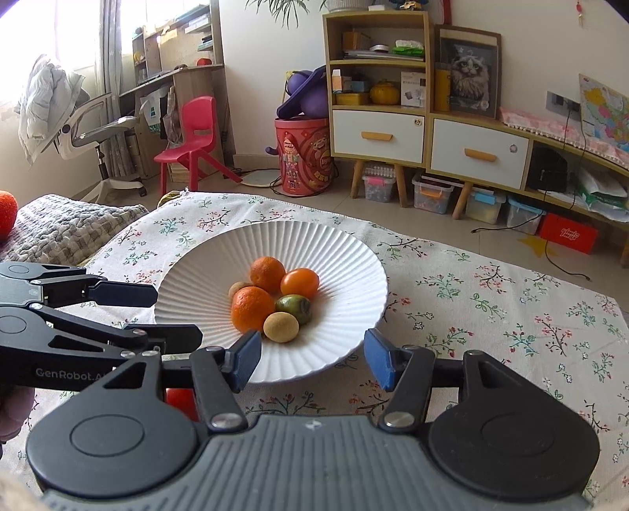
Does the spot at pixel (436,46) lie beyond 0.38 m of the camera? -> yes
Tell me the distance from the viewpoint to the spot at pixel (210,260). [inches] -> The z-distance from the camera to the spot at pixel (210,260) is 12.0 in.
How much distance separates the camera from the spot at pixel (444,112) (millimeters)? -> The distance from the camera to the spot at pixel (444,112) is 910 mm.
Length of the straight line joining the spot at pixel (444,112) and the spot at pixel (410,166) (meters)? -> The vector from the spot at pixel (444,112) to the spot at pixel (410,166) has a length of 0.262 m.
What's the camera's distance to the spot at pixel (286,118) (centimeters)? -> Looking through the camera, the spot at pixel (286,118) is about 118.3 cm away.
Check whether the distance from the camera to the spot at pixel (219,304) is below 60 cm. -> yes
